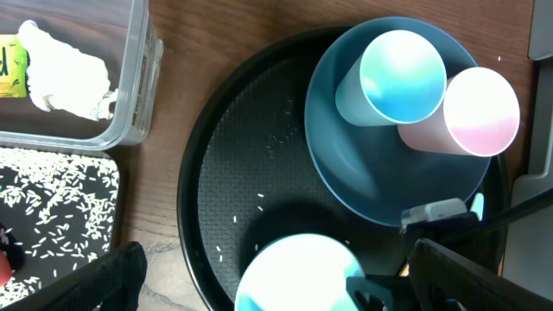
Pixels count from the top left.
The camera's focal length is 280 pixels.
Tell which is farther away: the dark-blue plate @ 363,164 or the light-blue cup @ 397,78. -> The dark-blue plate is the more distant one.
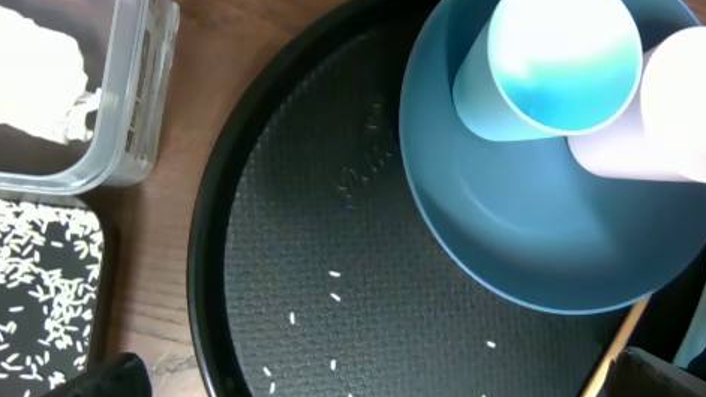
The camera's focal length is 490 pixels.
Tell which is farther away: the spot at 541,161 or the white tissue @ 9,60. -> The spot at 541,161 is the more distant one.
